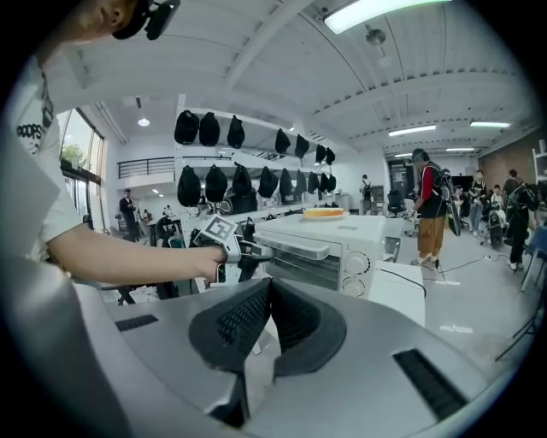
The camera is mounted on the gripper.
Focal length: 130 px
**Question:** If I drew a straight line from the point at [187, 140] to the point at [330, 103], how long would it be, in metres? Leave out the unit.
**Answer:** 2.76

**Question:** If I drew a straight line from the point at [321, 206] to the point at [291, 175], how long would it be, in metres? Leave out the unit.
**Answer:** 0.64

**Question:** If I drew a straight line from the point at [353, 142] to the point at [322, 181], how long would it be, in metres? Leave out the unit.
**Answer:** 3.57

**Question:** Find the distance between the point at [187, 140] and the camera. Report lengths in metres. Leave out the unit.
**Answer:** 0.70

